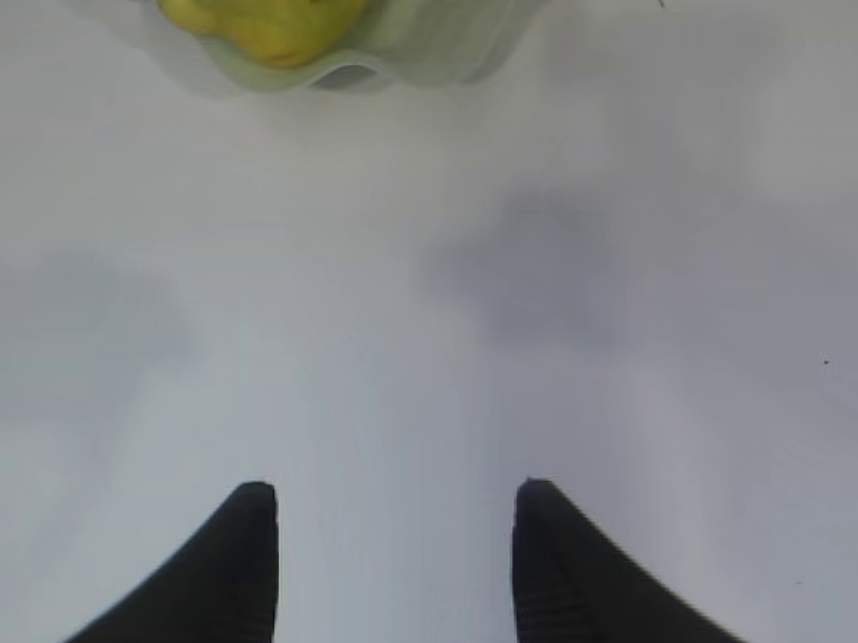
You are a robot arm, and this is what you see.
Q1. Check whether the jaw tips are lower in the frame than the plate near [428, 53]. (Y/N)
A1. Y

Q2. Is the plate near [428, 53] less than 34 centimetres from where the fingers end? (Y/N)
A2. Y

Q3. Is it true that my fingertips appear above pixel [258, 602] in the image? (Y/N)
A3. Y

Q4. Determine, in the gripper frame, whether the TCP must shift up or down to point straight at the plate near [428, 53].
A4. up

